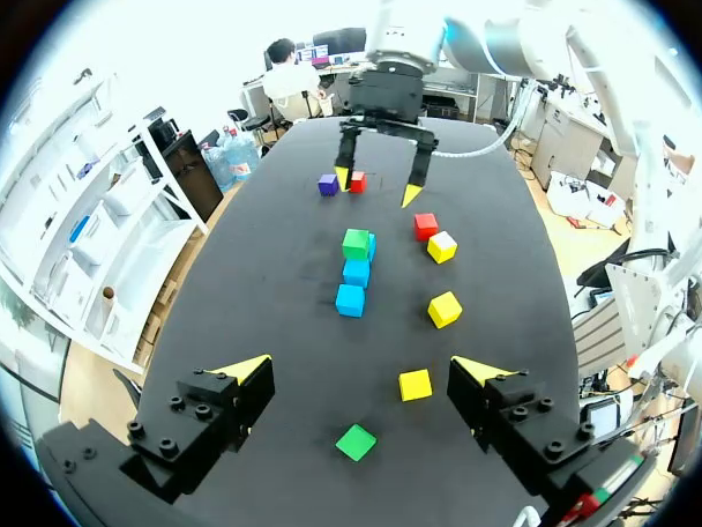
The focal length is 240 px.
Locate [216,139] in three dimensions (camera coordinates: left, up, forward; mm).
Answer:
(1362, 1258, 1947)

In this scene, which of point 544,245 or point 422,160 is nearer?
point 422,160

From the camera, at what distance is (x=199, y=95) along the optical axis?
162.5 centimetres

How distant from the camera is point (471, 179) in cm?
46.0

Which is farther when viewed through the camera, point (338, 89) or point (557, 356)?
point (338, 89)

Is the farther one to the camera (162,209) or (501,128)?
(501,128)

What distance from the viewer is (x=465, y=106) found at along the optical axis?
225.1cm

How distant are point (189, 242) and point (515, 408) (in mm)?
2077

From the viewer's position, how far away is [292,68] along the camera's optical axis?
147.2 cm

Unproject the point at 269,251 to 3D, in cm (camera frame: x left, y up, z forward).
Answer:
(14.1, 2.2, 40.5)

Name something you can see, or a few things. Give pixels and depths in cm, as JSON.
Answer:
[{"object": "purple cube", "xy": [327, 185], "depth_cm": 45.2}]

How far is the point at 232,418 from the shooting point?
0.209 feet

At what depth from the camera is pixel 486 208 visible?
40.5cm

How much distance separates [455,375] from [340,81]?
3.04 meters

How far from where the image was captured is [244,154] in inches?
72.60

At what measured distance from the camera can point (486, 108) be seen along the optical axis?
2125 mm

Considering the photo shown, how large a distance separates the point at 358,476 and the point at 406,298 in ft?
0.79

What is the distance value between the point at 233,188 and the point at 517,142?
9.904 feet
